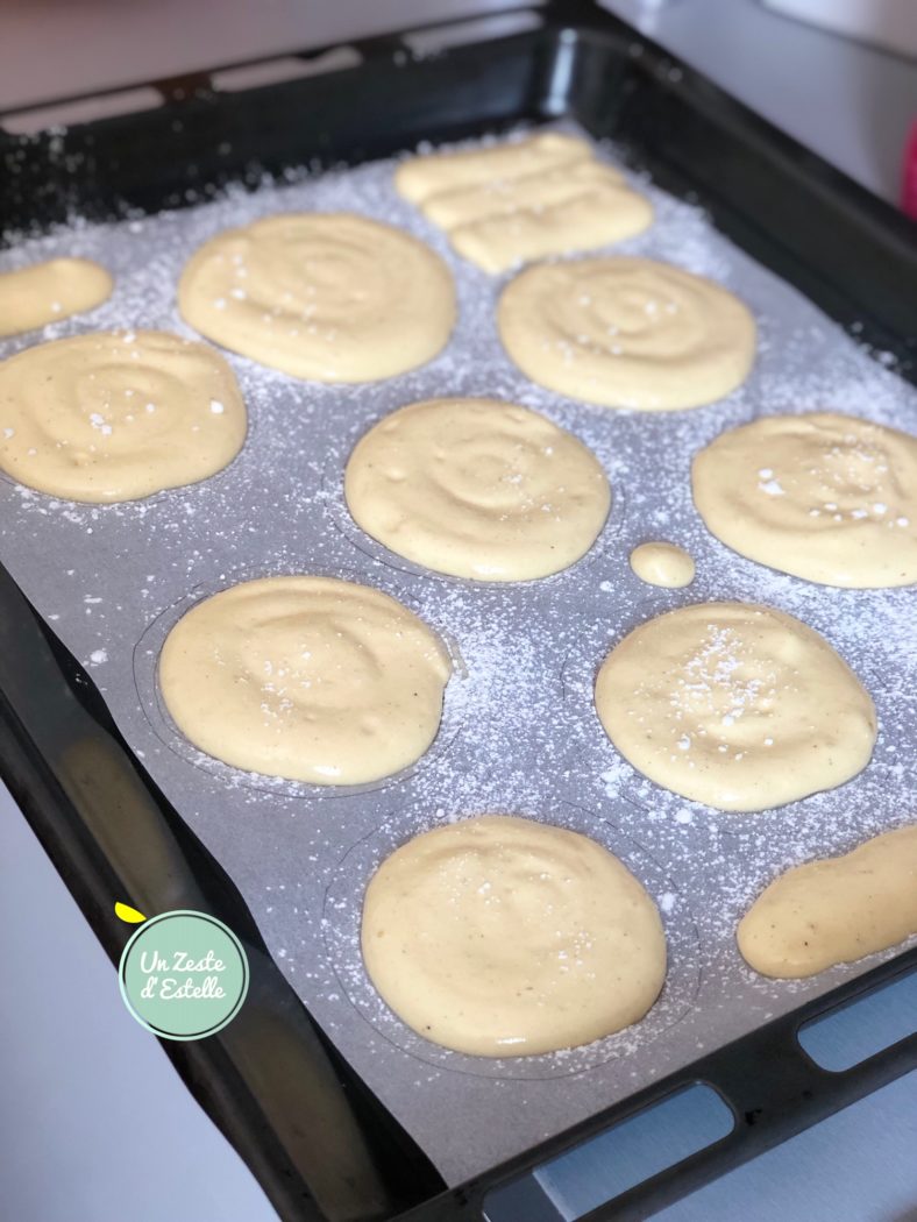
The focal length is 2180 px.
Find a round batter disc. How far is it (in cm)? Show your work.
Position in the image: (511, 937)
Opposite edges: (364, 915), (662, 959)
Size in pixels = sqrt((662 - 364)^2 + (959 - 915)^2) = 301 px
Physical size: about 7.8 cm
Depth = focal length * physical size / size in pixels = 2180 * 7.8 / 301 = 56.5 cm
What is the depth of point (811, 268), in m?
0.788
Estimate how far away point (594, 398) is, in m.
0.727
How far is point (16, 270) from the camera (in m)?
0.735
